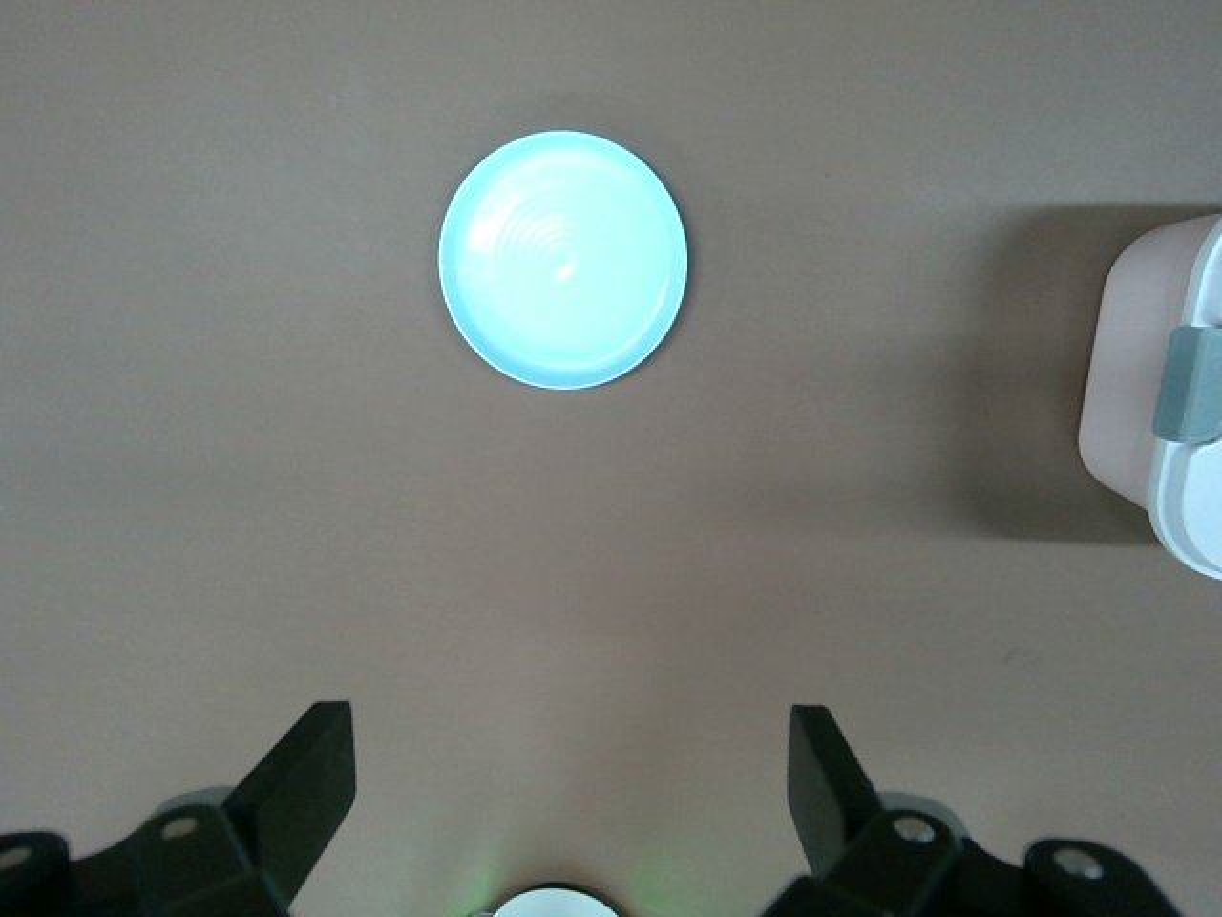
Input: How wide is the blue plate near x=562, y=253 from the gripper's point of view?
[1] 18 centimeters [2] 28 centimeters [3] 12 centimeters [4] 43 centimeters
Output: 1
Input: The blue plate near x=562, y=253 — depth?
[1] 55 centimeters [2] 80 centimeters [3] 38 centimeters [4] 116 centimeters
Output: 1
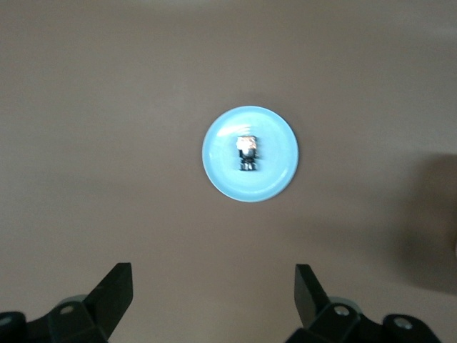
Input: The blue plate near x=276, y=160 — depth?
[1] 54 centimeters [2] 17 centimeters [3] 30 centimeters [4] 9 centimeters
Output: 1
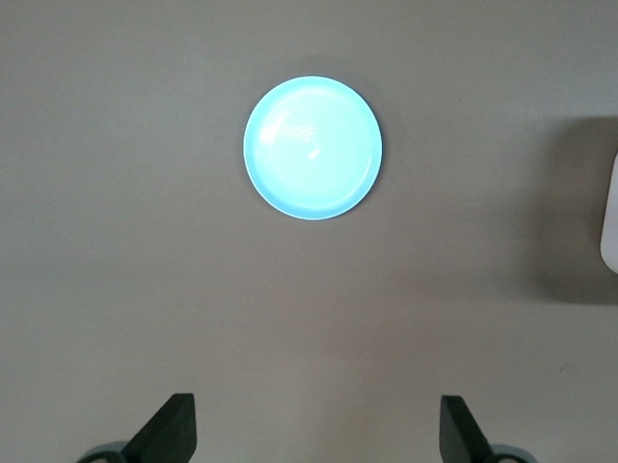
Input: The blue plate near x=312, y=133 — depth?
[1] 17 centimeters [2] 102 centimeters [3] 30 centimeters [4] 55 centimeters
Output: 4
